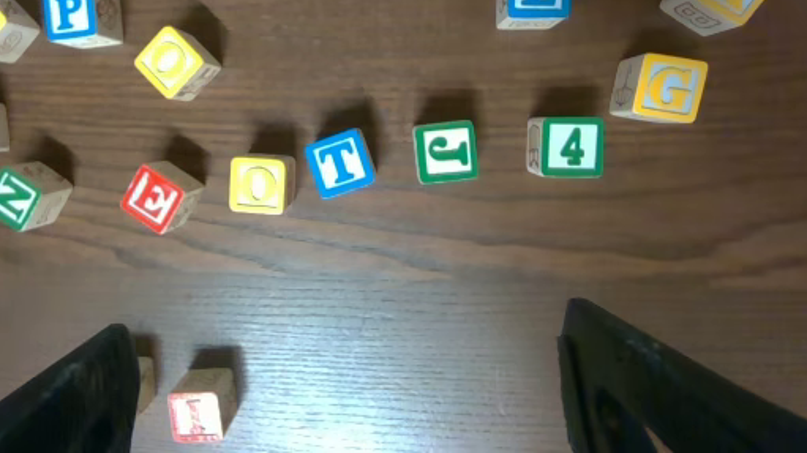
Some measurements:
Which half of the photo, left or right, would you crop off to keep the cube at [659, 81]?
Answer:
Left.
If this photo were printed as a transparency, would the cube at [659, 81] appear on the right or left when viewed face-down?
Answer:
Left.
